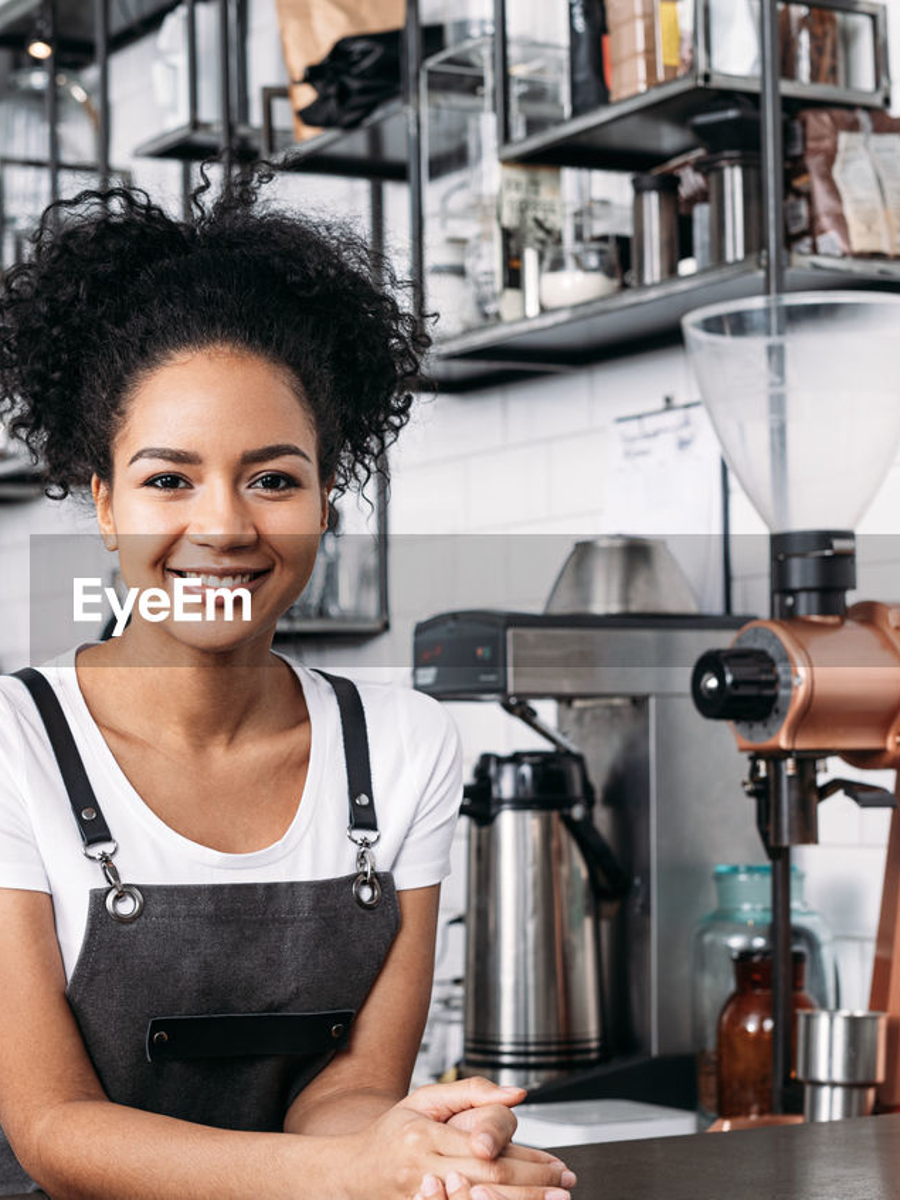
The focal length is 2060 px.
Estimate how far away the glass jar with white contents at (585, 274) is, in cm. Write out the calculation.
Edges: (539, 277), (620, 277)
True size ≈ 10.2 cm
Size in the image = 620 − 539 = 81 px
Depth = focal length × true size / size in the image = 2060 × 10.2 / 81 = 259.4 cm
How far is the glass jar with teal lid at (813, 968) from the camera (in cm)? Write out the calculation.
Edges: (714, 868), (712, 1119)
True size ≈ 28.5 cm
Size in the image = √((714 − 712)² + (1119 − 868)²) = 251 px
Depth = focal length × true size / size in the image = 2060 × 28.5 / 251 = 233.9 cm
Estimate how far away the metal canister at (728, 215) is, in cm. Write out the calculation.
Edges: (729, 152), (736, 262)
True size ≈ 12.9 cm
Size in the image = √((736 − 729)² + (262 − 152)²) = 110 px
Depth = focal length × true size / size in the image = 2060 × 12.9 / 110 = 241.6 cm
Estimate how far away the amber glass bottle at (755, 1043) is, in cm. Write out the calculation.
Edges: (766, 947), (750, 1116)
True size ≈ 18.1 cm
Size in the image = √((766 − 750)² + (1116 − 947)²) = 170 px
Depth = focal length × true size / size in the image = 2060 × 18.1 / 170 = 219.3 cm
